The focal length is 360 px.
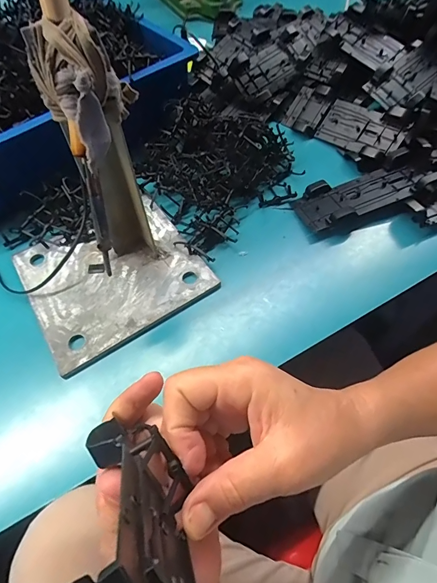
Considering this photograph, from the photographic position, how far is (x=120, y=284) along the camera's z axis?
1.432ft

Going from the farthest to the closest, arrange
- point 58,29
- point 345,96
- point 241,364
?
point 345,96 > point 58,29 > point 241,364

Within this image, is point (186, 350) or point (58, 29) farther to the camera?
point (186, 350)

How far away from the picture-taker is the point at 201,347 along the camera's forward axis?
1.295 ft

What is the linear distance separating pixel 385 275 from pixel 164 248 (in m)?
0.279

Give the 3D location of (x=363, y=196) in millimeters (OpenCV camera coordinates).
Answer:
(199, -130, 482)

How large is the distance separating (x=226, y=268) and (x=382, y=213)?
0.220 meters

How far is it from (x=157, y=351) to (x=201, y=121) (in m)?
0.337

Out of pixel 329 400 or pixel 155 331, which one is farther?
pixel 155 331

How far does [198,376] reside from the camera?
206mm

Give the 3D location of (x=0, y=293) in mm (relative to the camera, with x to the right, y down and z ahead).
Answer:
(-259, 2, 441)

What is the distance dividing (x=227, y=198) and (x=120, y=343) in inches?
9.01

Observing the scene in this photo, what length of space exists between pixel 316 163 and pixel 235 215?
159mm

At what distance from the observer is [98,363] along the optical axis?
38.4 cm

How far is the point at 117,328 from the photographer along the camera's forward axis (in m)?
0.404

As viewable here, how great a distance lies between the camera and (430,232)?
463 millimetres

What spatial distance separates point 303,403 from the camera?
20.4 cm

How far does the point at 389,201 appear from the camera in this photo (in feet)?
1.551

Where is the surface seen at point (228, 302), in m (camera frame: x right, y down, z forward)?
(0.012, 0.012, 0.422)

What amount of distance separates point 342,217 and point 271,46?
0.369m

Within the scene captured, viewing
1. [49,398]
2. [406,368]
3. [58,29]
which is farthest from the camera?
[49,398]

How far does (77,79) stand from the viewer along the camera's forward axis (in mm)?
255
